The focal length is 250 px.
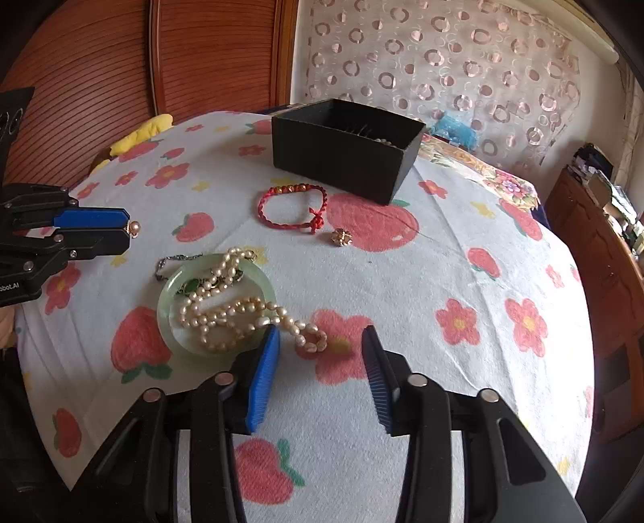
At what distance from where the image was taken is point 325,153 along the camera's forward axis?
0.201 m

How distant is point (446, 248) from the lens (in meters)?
0.184

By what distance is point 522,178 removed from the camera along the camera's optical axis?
139.2 cm

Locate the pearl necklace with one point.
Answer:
(238, 311)

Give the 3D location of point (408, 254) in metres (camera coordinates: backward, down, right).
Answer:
(-0.175, -0.012, 0.065)

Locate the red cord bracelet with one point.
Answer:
[291, 205]

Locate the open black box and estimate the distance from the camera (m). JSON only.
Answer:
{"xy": [342, 157], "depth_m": 0.195}

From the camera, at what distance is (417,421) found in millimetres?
60

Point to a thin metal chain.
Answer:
(169, 262)

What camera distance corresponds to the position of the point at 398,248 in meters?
0.179

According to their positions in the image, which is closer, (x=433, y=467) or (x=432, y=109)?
(x=433, y=467)

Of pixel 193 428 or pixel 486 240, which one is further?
pixel 486 240

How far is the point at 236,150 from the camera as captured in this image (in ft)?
0.878

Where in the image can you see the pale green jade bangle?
[171,317]

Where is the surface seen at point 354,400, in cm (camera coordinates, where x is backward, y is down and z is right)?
(-11.0, 6.4, 1.7)

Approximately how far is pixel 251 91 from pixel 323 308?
1299mm

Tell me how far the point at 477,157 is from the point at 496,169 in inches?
29.12

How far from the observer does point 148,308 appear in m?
0.130

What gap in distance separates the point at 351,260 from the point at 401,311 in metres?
0.049

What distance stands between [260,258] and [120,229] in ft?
0.316

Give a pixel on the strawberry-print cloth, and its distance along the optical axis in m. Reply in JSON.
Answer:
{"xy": [402, 281], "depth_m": 0.159}

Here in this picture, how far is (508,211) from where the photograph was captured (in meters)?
0.245

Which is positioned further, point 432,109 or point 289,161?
point 432,109
